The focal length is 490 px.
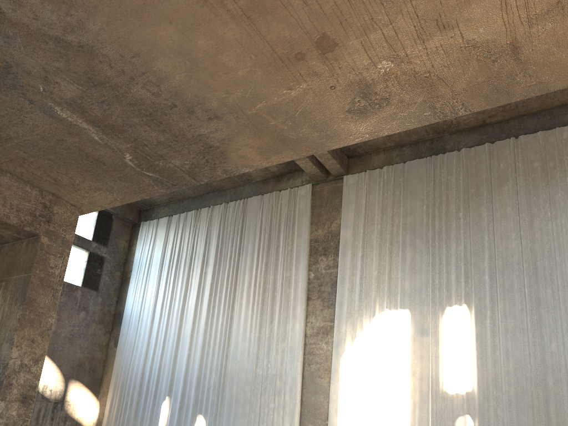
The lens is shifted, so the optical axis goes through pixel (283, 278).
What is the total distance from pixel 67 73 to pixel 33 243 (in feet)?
9.25

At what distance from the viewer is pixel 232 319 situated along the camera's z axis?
1519 cm

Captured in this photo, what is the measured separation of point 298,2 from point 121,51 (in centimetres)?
148

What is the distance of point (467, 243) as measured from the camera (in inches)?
471

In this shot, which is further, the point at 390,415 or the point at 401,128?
the point at 390,415

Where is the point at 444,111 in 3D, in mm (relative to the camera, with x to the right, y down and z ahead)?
(1372, -1433, 4165)

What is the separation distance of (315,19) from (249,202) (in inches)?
513

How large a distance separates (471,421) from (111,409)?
11855 mm

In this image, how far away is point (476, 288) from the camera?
11430 millimetres

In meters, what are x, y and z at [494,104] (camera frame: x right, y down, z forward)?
(1.74, -1.44, 4.03)

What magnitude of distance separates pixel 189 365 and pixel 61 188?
10.2 metres

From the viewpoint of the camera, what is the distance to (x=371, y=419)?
1182cm

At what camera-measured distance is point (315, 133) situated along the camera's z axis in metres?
4.63

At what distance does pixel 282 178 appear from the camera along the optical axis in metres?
16.1

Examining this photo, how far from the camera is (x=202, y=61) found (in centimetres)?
386

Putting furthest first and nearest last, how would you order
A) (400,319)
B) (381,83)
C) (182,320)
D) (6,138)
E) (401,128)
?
(182,320) > (400,319) > (6,138) > (401,128) > (381,83)

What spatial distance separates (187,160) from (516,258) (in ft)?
28.6

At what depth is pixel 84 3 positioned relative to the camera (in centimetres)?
341

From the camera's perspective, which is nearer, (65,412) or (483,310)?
(483,310)

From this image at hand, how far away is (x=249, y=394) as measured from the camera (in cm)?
1396

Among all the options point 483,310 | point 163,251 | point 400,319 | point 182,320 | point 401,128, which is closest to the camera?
point 401,128

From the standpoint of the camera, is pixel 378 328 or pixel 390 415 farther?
pixel 378 328

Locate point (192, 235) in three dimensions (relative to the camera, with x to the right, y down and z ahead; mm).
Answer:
(-3236, -1541, 17288)
